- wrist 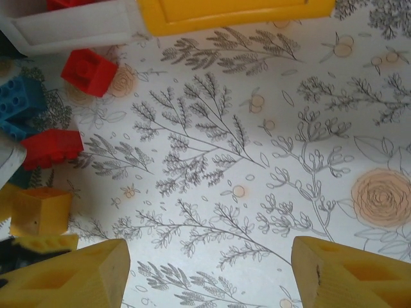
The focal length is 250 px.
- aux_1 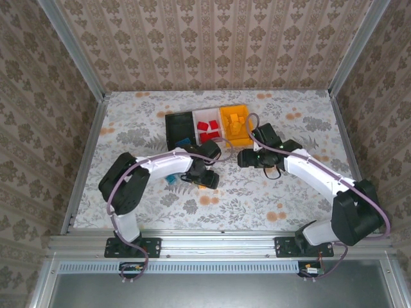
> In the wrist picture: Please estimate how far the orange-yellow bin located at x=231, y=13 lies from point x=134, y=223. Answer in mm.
180
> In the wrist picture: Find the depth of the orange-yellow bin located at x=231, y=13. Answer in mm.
156
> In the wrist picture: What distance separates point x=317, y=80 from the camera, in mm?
176
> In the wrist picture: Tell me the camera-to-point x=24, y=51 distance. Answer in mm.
204
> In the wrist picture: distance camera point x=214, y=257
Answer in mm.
198
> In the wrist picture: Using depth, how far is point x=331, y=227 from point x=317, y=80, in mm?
104
